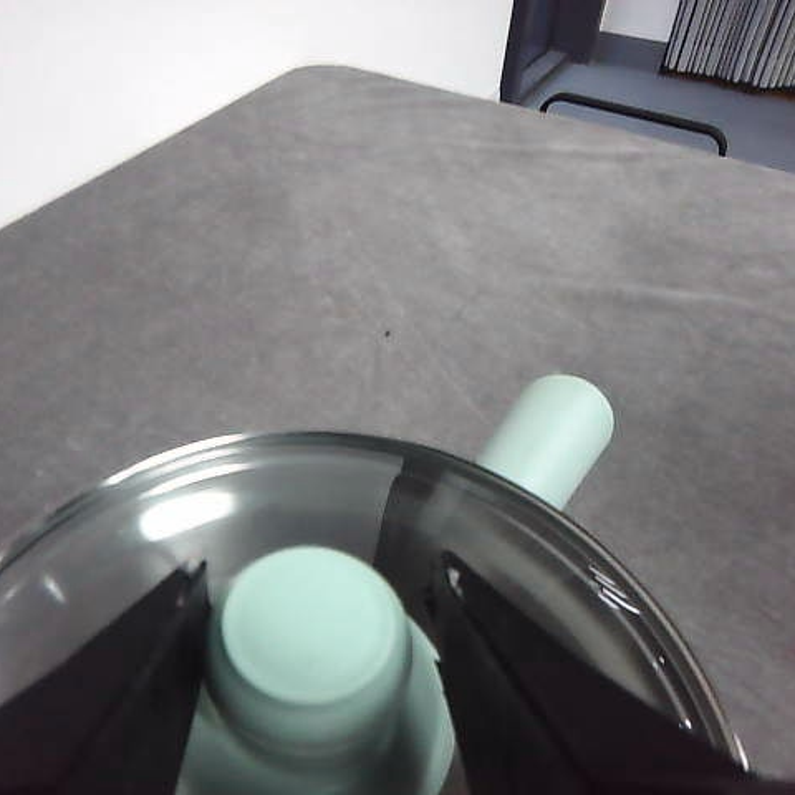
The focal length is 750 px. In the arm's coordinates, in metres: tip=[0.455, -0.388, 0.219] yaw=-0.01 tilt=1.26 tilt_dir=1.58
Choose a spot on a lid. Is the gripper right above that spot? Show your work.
Lid: pixel (229, 501)
Where the gripper would land: (326, 579)
Gap right in the picture ≈ -0.027 m
Gap up in the picture ≈ 0.055 m
Picture right, in the arm's axes = (cos(yaw), sin(yaw)) = (cos(-0.01), sin(-0.01)) = (1.000, -0.010)
Picture up, in the arm's axes = (-sin(yaw), cos(yaw)) = (0.010, 1.000)
Move = gap right × picture right + gap up × picture up = -0.027 × (1.000, -0.010) + 0.055 × (0.010, 1.000) = (-0.026, 0.055) m
New position = tip + move = (0.455, -0.388) + (-0.026, 0.055) = (0.429, -0.333) m
Length of the move = √((-0.026)² + 0.055²) = 0.061 m
Lined up (within 0.02 m)? 0.061 ≥ 0.02, so no
